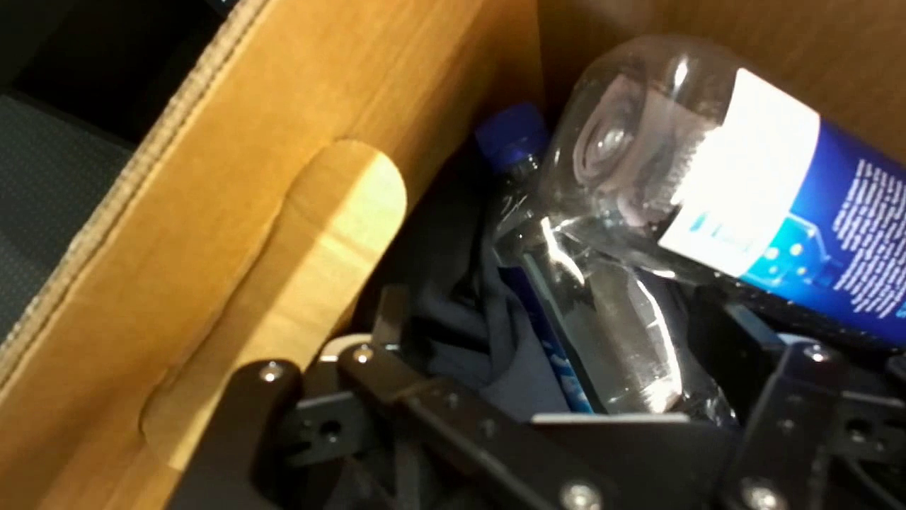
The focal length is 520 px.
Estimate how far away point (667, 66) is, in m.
0.143
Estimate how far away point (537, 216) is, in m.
0.204
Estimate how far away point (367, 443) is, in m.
0.117
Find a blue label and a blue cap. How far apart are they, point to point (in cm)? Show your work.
Blue label: at (771, 191), depth ≈ 13.7 cm
Blue cap: at (514, 135), depth ≈ 21.1 cm
Difference across the image ≈ 6.7 cm
Depth difference = 21.1 − 13.7 = 7.4 cm
Total distance = √(difference across the image² + depth difference²) = √(6.7² + 7.4²) = 10.0 cm
